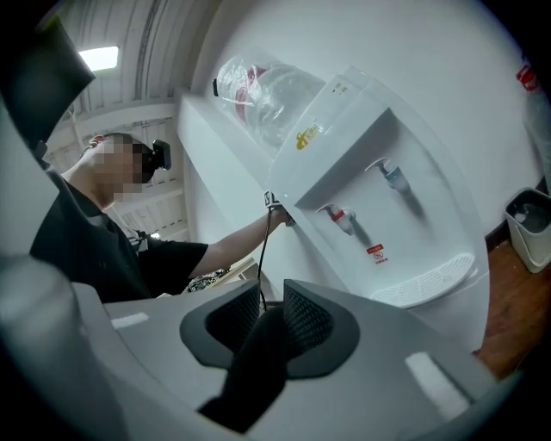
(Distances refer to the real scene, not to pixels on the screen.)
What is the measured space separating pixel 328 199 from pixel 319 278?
17.96 inches

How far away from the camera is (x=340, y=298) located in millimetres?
67

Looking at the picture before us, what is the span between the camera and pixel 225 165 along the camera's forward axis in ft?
2.479

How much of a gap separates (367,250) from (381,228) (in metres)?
0.055

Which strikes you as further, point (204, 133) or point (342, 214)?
point (204, 133)

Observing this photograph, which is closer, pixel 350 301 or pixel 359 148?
pixel 350 301

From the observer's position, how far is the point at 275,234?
653 millimetres

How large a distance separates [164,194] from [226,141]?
2.418 meters

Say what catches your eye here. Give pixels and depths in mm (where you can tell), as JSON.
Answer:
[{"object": "taps", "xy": [339, 219], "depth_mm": 203}, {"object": "small white bin", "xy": [529, 228]}]

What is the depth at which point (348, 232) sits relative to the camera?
0.661 ft

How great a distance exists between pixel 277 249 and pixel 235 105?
2.159 ft

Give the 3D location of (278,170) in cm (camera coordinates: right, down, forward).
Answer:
(1.2, -10.0, 27.0)

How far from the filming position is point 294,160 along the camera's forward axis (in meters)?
0.237

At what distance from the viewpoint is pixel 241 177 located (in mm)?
684

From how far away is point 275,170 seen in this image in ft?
0.906

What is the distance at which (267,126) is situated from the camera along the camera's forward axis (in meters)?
0.293

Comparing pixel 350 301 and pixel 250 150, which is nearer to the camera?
pixel 350 301

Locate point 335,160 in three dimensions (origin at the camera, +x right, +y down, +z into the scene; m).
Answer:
(0.101, -0.091, 0.190)
